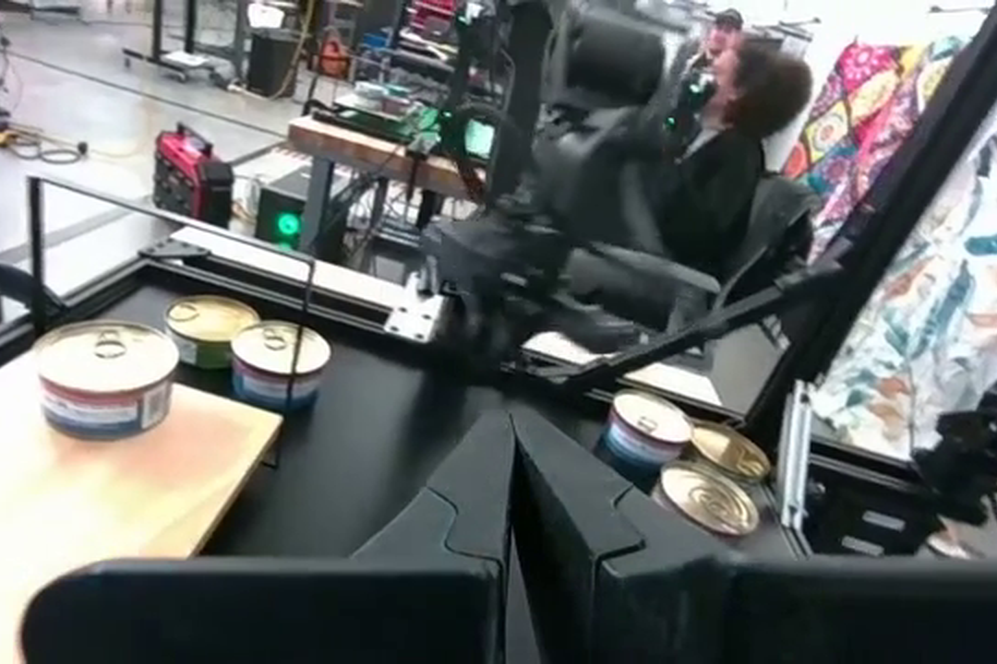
**Question:** To get my fingers lined up with the can at x=106, y=358, which way and how far do I move sideways in centimetres? No need to be exact. Return JSON. Positive means right.
**Answer:** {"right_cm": -25}

**Question:** How far in front of the end effector tip, along its axis, is the can at x=106, y=358 in centimetres? No need to be exact. Return JSON.
**Answer:** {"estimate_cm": 27}

